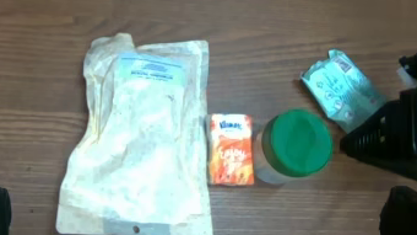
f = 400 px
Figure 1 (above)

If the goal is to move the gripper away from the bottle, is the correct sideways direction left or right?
left

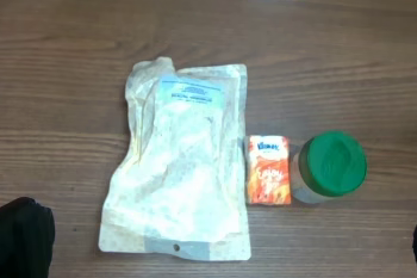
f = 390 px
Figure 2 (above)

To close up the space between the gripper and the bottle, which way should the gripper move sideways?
right

